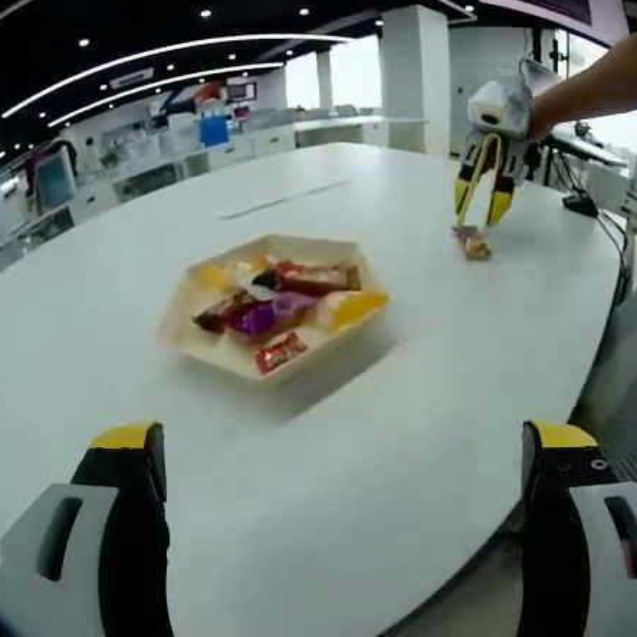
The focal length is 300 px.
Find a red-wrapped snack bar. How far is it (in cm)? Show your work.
Location: (275, 355)
Edge pixels: (258, 364), (301, 341)
Size in pixels = √((301 − 258)² + (364 − 341)²) = 49 px
Actual size ≈ 3.8 cm
Depth = focal length × actual size ÷ size in pixels = 300 × 3.8 ÷ 49 = 23.3 cm
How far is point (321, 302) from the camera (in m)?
0.260
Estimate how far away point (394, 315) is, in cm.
27.9
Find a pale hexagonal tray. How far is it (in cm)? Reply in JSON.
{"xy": [217, 350], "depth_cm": 24.1}
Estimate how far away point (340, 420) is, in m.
0.193
